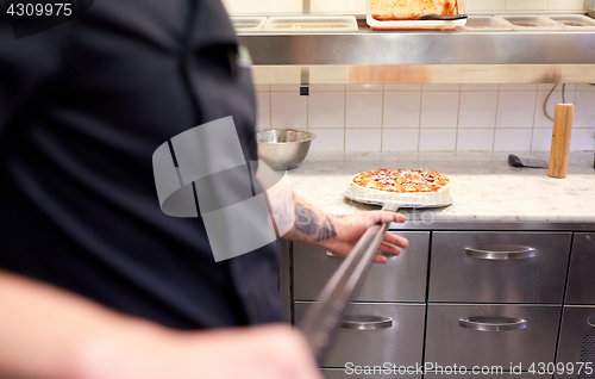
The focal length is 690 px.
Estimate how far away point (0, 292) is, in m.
0.99
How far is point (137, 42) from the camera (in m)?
1.07
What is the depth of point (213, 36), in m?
1.11
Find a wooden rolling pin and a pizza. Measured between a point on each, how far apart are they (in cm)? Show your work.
Wooden rolling pin: at (561, 140), depth ≈ 226.1 cm
Pizza: at (401, 181), depth ≈ 214.5 cm
Difference in the image plane ≈ 55.4 cm
Depth difference = 226.1 − 214.5 = 11.6 cm
Straight-line distance = √(difference in the image plane² + depth difference²) = √(55.4² + 11.6²) = 56.6 cm
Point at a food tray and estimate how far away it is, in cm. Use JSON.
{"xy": [311, 24], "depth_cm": 230.8}
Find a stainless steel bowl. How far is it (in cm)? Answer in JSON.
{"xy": [283, 147], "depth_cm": 230.2}
